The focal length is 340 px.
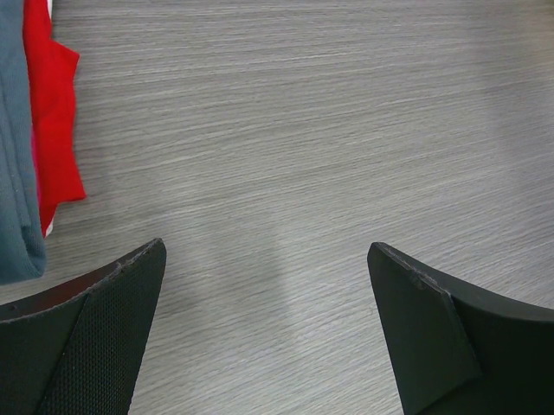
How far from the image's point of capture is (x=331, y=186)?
0.883ft

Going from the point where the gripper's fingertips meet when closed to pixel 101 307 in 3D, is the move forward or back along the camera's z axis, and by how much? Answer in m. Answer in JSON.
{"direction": "back", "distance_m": 0.056}

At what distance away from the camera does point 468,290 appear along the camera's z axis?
91mm

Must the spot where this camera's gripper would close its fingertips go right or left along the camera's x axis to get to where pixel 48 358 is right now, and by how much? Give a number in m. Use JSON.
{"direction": "left", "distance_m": 0.046}

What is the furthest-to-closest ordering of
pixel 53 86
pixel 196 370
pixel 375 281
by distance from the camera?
pixel 196 370, pixel 53 86, pixel 375 281

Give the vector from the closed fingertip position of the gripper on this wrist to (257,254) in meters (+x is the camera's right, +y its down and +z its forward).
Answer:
(-0.011, 0.014, 0.091)

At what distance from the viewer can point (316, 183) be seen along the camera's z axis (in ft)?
0.871

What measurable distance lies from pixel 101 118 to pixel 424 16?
12.58 inches

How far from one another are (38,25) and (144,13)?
8.3 cm

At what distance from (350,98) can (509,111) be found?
0.190m

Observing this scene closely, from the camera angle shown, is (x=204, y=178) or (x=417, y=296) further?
(x=204, y=178)

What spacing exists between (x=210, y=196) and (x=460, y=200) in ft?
0.738

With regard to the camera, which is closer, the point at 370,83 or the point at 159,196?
the point at 159,196

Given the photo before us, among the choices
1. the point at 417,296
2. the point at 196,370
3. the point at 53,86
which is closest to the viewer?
the point at 417,296

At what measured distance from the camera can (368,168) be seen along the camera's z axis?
28.3 cm

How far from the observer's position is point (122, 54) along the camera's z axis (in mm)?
238

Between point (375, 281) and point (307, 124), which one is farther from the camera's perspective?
point (307, 124)

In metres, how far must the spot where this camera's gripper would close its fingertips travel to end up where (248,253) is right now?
0.092

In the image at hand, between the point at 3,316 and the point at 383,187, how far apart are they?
262 millimetres

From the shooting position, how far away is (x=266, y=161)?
25.6cm

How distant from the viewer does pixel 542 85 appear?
377 millimetres

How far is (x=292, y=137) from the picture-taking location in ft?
0.876

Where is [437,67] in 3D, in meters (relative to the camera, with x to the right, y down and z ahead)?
(0.157, -0.140, 0.331)

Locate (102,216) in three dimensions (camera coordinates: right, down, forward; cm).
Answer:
(-11.1, 0.5, 21.4)

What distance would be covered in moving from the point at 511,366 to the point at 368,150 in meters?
0.239

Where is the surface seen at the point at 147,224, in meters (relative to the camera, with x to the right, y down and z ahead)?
(-0.085, 0.010, 0.222)

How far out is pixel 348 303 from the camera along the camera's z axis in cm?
25.5
